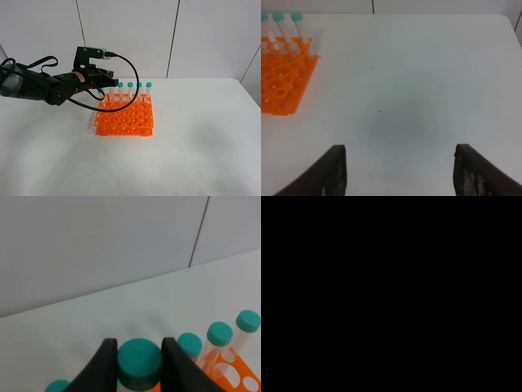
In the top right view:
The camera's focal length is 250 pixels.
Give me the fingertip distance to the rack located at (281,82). 0.379 m.
